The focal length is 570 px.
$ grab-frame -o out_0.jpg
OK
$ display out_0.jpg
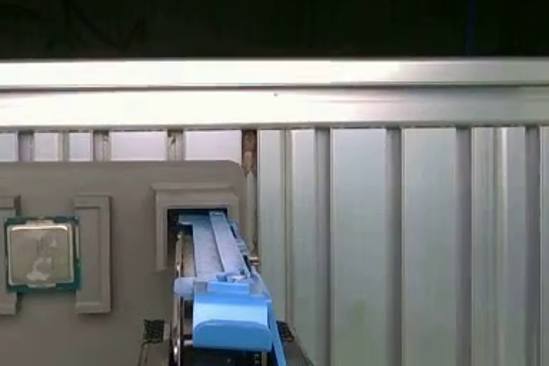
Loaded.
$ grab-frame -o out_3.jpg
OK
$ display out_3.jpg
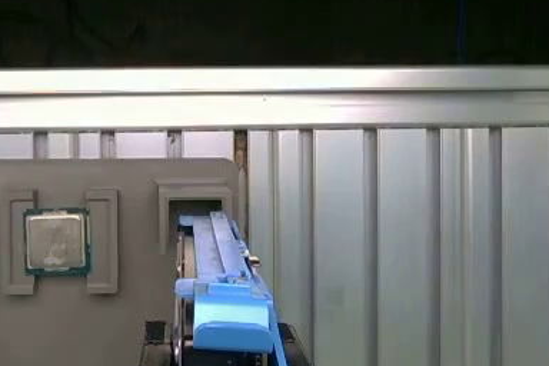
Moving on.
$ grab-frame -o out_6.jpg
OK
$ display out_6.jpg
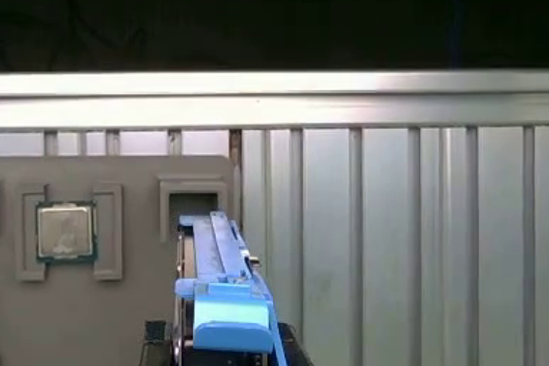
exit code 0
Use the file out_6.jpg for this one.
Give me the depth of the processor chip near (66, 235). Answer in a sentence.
The camera is 344 mm from the processor chip near (66, 235).

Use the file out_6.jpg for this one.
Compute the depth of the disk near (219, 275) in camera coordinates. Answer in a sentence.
The depth is 166 mm.

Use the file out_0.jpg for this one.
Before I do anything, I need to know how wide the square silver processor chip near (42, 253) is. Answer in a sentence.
I'd put it at 35 mm.

